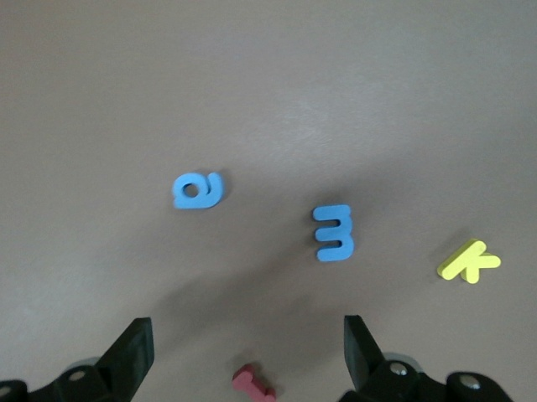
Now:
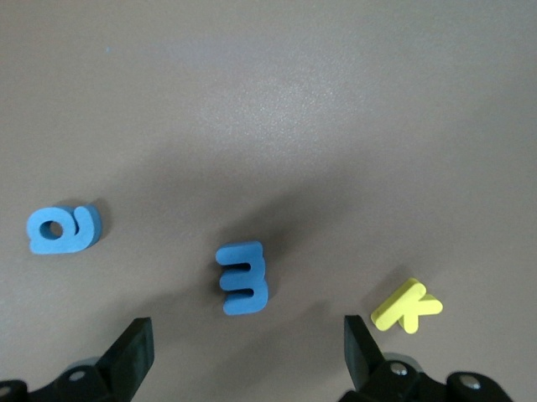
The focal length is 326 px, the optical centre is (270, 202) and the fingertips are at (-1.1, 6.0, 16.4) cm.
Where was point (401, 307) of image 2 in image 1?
[464, 261]
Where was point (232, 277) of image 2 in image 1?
[326, 230]
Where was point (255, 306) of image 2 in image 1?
[343, 255]
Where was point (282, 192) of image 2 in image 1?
[365, 165]
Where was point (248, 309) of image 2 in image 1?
[338, 257]
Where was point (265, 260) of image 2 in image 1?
[351, 218]
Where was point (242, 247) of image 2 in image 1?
[334, 208]
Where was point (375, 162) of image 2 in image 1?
[442, 142]
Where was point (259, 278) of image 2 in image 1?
[347, 232]
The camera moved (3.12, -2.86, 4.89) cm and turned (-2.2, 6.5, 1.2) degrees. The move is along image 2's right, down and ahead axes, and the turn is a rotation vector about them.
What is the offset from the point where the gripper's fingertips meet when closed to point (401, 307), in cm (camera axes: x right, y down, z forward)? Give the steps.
Same point in image 1: (464, 261)
Lens distortion: small
Corrected for the turn = (464, 261) rotated by (2.2, -6.5, -1.2) degrees = (417, 242)
Shift in y = 242 − 307 = -65 px
Pixels from centre = 242 − 202 = 40 px
Depth = (focal length × move down − pixels from centre × move ahead) ÷ shift = (326 × (-2.86) − 40 × 4.89) ÷ (-65) = (-932.36 − 195.6) ÷ (-65) = -1127.96 ÷ (-65) = 17.4 cm
Right of the camera = (x − centre x) × depth ÷ focal length = (401 − 270) × 17.4 ÷ 326 = 7.0 cm
Down from the camera = (y − centre y) × depth ÷ focal length = (307 − 202) × 17.4 ÷ 326 = 5.6 cm
Offset = (right, down, depth) − fingertips = (7.0, 5.6, 17.4) − (-1.1, 6.0, 16.4) = (8.1, -0.4, 1.0) cm
Between the fingers? no
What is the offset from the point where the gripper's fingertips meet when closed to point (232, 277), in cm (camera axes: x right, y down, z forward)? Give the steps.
Same point in image 1: (326, 230)
Lens distortion: small
Corrected for the turn = (326, 230) rotated by (2.2, -6.5, -1.2) degrees = (289, 216)
Shift in y = 216 − 277 = -61 px
Pixels from centre = 216 − 202 = 14 px
Depth = (focal length × move down − pixels from centre × move ahead) ÷ shift = (326 × (-2.86) − 14 × 4.89) ÷ (-61) = (-932.36 − 68.46) ÷ (-61) = -1000.82 ÷ (-61) = 16.4 cm
Right of the camera = (x − centre x) × depth ÷ focal length = (232 − 270) × 16.4 ÷ 326 = -1.9 cm
Down from the camera = (y − centre y) × depth ÷ focal length = (277 − 202) × 16.4 ÷ 326 = 3.8 cm
Offset = (right, down, depth) − fingertips = (-1.9, 3.8, 16.4) − (-1.1, 6.0, 16.4) = (-0.8, -2.2, 0.0) cm
Between the fingers? no
